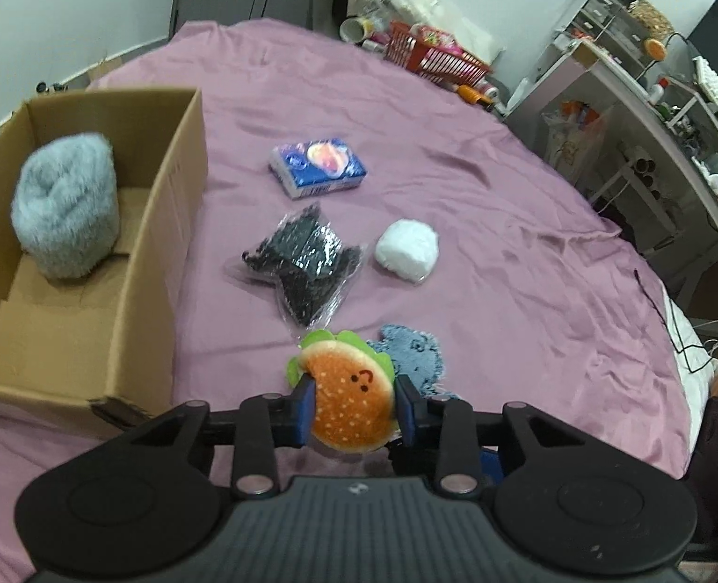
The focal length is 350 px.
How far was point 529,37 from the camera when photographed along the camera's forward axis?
2.210 ft

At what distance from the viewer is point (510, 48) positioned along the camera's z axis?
0.725 meters

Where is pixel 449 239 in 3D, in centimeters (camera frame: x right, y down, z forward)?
(7.8, -4.5, 29.3)

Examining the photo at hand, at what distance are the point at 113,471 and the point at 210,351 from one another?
14.3 cm

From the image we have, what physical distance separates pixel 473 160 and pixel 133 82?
417 millimetres

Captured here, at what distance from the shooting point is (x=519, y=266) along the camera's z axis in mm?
310

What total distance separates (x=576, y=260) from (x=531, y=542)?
1.358 feet

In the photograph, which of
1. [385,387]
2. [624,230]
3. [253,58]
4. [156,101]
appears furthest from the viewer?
[624,230]

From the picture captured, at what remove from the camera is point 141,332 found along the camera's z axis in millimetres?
118

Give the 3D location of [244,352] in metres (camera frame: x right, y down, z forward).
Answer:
(-0.068, 0.036, 0.197)

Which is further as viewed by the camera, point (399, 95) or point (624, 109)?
point (624, 109)

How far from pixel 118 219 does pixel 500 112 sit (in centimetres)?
75.6

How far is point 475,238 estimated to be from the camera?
1.002 feet

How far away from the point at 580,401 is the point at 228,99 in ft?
1.507

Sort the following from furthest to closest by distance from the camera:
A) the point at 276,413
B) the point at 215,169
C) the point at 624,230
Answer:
the point at 624,230 → the point at 215,169 → the point at 276,413

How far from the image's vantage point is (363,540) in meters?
0.045

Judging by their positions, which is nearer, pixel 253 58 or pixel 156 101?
pixel 156 101

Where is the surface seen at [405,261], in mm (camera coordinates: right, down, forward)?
(32, -21, 241)

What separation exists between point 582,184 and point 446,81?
1.634 feet

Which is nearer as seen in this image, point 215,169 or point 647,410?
point 215,169

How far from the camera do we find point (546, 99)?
51.1 cm

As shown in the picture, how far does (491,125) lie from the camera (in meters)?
0.468

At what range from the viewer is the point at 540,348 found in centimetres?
27.0
